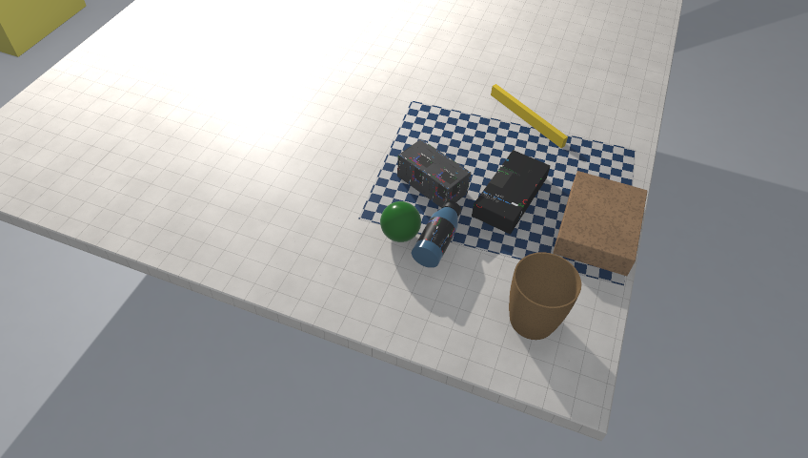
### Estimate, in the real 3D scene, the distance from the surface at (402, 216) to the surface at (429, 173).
About 10.8 centimetres.

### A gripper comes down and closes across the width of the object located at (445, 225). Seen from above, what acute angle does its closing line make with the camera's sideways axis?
About 22°.

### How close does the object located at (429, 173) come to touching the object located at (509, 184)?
About 2.9 centimetres.

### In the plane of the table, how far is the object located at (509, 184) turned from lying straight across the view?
About 59°.

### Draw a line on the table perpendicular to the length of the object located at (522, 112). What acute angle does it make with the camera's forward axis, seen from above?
About 52°.

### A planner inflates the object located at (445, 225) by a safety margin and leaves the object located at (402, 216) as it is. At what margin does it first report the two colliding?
About 0.5 centimetres.

